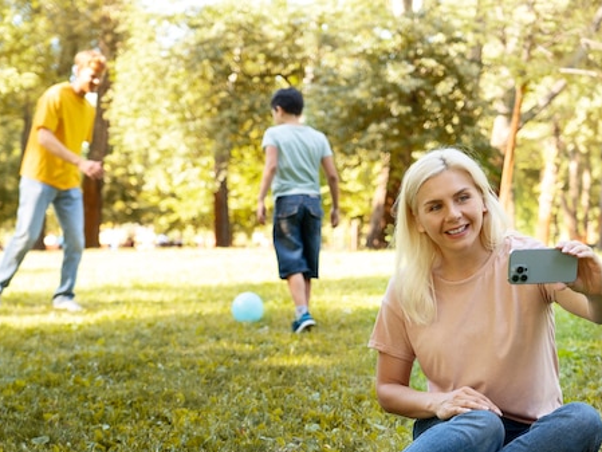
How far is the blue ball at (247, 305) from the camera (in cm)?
758.6
